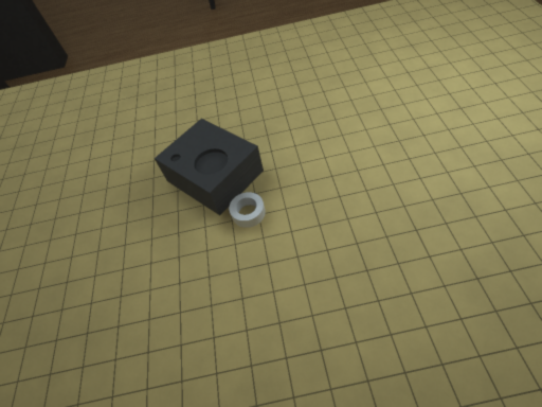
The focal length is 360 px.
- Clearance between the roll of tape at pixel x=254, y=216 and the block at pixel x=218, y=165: 0.9cm
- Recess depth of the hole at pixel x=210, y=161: 0.8cm
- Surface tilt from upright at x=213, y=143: 88°
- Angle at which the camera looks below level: 53°
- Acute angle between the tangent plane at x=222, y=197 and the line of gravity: 0°
